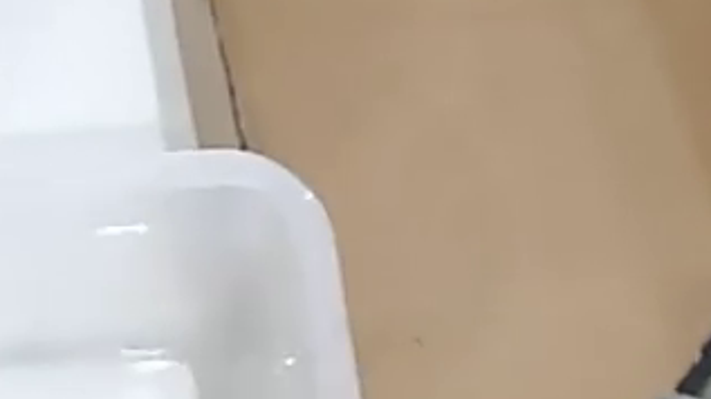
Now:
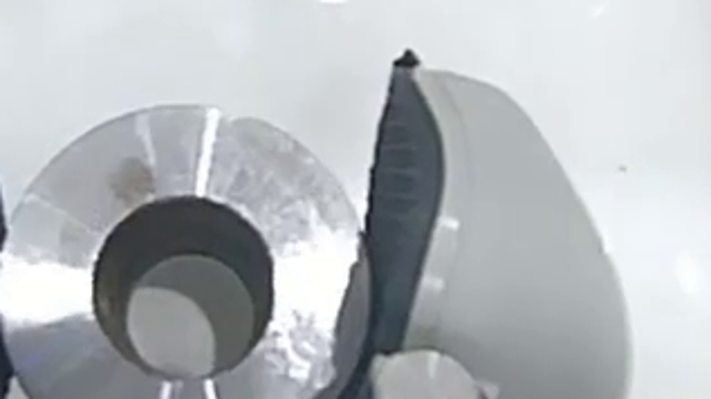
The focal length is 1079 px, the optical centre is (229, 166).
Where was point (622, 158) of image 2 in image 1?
out of view
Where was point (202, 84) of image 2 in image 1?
out of view
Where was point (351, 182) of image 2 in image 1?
out of view
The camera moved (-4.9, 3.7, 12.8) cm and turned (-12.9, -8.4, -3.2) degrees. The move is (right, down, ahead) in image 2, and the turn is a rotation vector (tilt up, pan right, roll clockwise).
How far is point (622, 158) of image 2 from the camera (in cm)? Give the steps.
Match in image 1: out of view, so can't triangulate
Depth by eye ≈ 16.3 cm
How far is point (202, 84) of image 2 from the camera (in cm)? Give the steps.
Match in image 1: out of view, so can't triangulate
Depth by eye ≈ 16.5 cm
